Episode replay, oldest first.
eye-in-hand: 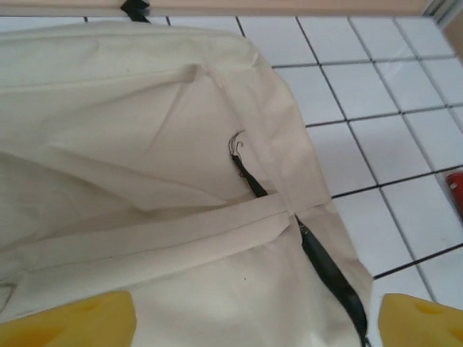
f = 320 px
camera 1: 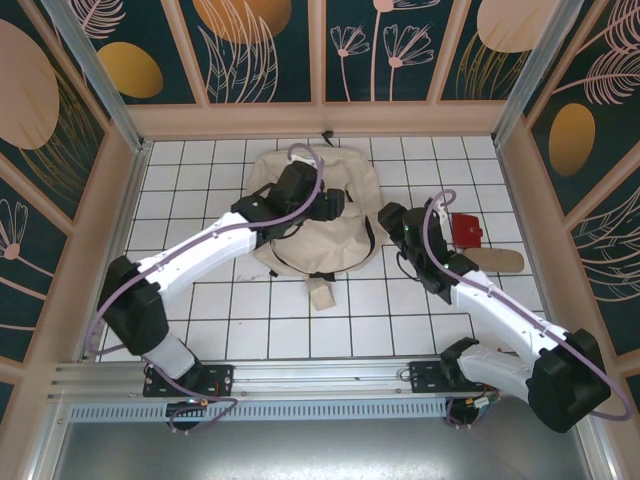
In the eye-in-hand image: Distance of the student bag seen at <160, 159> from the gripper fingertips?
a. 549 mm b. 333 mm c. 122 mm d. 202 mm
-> d
